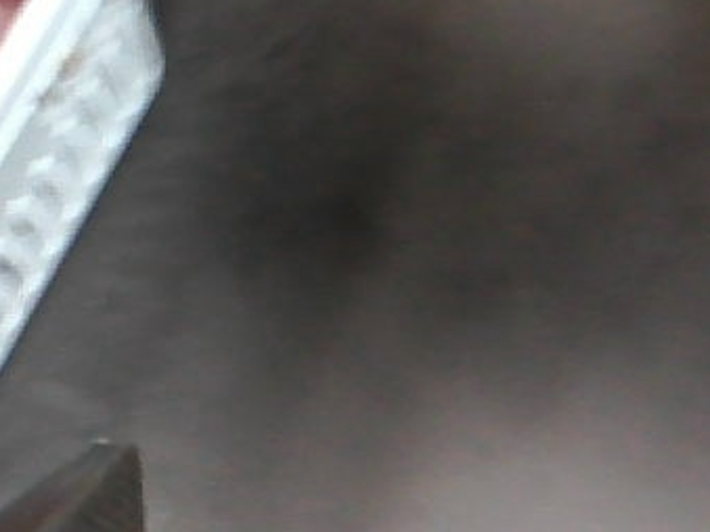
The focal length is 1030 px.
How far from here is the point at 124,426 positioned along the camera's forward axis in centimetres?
42.4

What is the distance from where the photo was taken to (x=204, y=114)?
1.522ft

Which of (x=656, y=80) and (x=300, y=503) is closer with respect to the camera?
(x=300, y=503)

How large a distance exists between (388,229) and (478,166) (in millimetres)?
49

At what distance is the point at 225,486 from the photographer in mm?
416

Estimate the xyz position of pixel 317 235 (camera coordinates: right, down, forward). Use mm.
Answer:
(-16, -13, 445)

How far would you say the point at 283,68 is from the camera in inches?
18.50

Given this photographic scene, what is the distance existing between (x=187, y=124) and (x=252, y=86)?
0.03m

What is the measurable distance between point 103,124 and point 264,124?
7.1cm

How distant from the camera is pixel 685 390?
421 mm

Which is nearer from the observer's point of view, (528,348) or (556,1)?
(528,348)

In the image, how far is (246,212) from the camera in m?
0.45

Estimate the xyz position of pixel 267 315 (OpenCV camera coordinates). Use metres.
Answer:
(-0.036, 0.020, 0.436)

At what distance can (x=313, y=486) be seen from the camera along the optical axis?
16.32 inches

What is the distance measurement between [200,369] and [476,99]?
0.554ft

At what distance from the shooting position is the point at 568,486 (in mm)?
411

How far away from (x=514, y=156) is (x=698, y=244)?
0.09 metres

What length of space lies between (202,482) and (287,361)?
58mm

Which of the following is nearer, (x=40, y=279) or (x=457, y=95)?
(x=40, y=279)

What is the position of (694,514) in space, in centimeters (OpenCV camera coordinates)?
(13.6, 10.0, 40.6)

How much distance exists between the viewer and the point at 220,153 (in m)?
0.46
